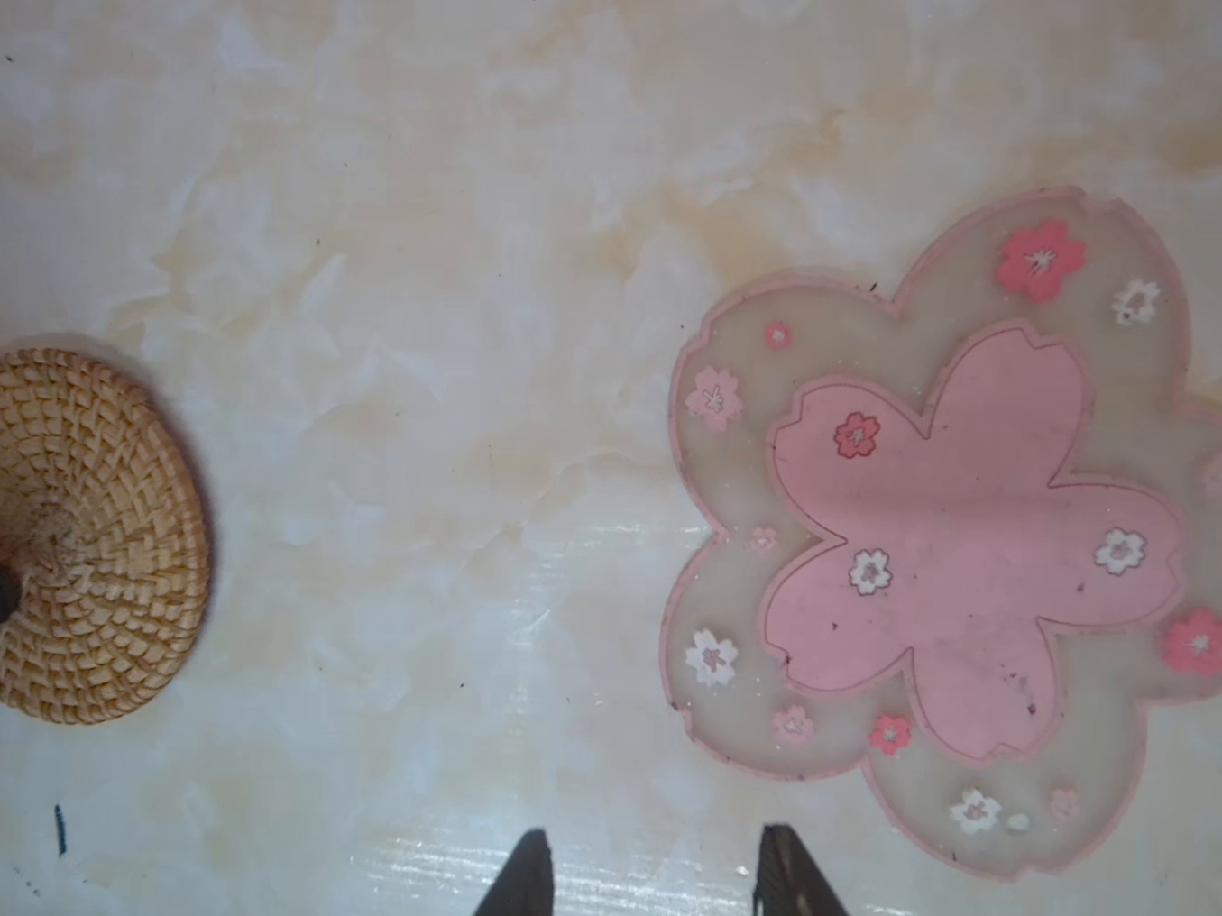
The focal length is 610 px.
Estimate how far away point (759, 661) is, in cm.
16.0
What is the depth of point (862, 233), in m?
0.148
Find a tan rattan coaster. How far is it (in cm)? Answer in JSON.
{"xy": [47, 475], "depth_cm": 18.4}
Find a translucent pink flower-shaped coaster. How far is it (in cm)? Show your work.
Location: (1009, 550)
Edges: (792, 275), (1125, 808)
Apparent size = sqrt((1125 - 792)**2 + (808 - 275)**2) = 628 px
Real size ~ 14.9 cm
Distance from the camera = focal length * real size / apparent size = 610 * 14.9 / 628 = 14.5 cm
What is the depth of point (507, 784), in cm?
17.4
